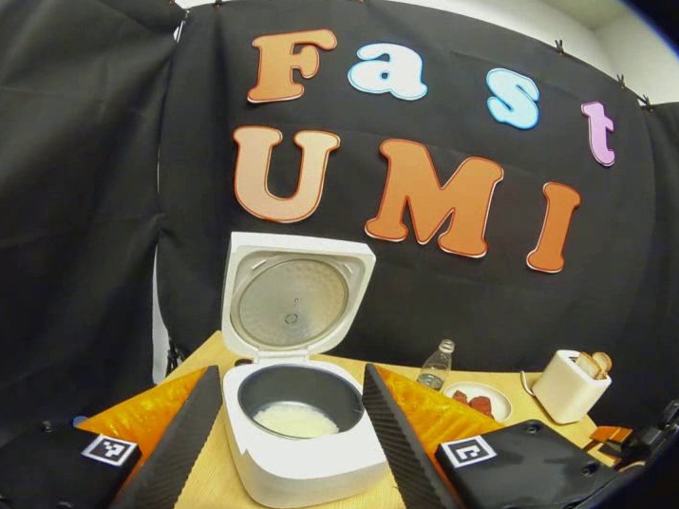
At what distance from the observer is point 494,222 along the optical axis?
31.49 inches

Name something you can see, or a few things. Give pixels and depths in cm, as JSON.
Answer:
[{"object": "white rice cooker", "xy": [301, 463], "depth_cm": 26.8}]

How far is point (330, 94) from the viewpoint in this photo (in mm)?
767

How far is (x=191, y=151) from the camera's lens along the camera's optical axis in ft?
2.772

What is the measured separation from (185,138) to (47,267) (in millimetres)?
630

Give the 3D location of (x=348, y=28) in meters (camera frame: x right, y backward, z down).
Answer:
(0.068, -0.709, -0.802)

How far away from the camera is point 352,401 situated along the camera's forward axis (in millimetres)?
466

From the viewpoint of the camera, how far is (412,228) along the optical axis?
827mm

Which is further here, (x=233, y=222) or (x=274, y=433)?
(x=233, y=222)

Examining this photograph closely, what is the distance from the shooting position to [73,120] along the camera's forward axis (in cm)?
45.6

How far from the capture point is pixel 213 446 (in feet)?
1.330

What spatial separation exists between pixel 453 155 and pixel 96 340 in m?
1.208

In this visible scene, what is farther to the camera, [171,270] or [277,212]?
[171,270]

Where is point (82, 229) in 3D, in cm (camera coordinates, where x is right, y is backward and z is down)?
(-65.9, -57.6, -7.3)

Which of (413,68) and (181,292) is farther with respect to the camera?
(181,292)

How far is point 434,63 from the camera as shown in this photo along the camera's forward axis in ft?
2.347

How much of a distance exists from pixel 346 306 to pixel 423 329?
0.473m

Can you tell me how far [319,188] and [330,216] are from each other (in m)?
0.093
